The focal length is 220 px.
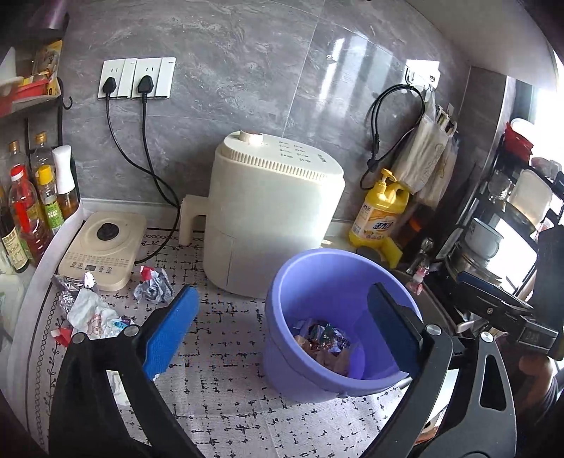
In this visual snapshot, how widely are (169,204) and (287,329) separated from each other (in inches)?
16.87

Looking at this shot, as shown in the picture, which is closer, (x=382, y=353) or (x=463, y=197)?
(x=382, y=353)

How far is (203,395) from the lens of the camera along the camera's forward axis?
0.213 meters

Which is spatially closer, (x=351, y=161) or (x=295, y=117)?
(x=295, y=117)

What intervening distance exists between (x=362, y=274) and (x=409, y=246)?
46.2 cm

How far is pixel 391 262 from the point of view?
58.6 centimetres

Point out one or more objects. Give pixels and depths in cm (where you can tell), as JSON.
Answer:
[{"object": "flat cream cooker", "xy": [102, 248], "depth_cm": 32.4}, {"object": "white crumpled packet", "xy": [93, 315]}, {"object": "crumpled wrapper", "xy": [153, 287], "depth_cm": 28.6}]

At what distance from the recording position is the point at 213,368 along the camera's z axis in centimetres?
25.3

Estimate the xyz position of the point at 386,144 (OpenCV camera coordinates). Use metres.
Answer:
(0.290, -0.226, 0.520)

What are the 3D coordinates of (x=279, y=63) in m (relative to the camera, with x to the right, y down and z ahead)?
(-0.004, -0.334, 0.356)

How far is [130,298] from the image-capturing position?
29.7 cm

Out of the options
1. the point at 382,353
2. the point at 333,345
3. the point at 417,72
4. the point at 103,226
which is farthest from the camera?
the point at 417,72

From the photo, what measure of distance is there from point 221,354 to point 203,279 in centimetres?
15.7

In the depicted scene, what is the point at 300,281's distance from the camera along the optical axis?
282 millimetres

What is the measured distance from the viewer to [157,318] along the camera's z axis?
75mm

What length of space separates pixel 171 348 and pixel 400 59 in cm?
68.1

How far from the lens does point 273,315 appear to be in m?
0.183

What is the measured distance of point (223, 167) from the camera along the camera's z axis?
266 mm
